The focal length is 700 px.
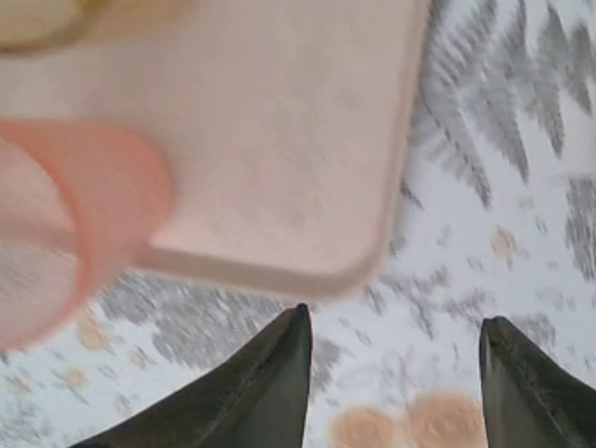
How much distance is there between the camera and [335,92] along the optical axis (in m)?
0.296

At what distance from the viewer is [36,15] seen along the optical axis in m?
0.322

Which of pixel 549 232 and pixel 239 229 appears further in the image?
pixel 239 229

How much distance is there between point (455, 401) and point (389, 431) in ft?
0.118

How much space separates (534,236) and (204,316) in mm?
159

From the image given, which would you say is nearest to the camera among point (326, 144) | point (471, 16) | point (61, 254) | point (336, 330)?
point (61, 254)

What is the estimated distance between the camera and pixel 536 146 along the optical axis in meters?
0.285

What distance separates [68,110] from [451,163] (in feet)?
0.565

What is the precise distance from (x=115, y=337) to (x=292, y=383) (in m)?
0.248

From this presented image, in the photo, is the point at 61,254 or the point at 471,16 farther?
the point at 471,16

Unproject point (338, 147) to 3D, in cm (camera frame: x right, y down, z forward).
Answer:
(1.8, -3.3, 30.1)

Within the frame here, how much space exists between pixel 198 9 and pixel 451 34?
0.107m

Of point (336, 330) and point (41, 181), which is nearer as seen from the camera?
point (41, 181)

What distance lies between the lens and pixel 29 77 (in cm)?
32.9

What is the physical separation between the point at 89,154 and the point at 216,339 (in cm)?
12.2

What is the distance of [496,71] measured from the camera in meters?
0.282

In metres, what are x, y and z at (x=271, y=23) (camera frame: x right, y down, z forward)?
(-0.010, -0.083, 0.297)

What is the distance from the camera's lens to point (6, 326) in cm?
24.3

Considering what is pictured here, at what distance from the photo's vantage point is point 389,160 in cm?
29.6

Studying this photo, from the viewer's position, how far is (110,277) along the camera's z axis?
26.1 cm

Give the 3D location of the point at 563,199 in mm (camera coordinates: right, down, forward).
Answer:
(114, -11, 287)

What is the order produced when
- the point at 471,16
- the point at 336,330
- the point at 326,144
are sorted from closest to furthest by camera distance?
the point at 471,16 < the point at 326,144 < the point at 336,330

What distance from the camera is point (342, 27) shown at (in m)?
0.290
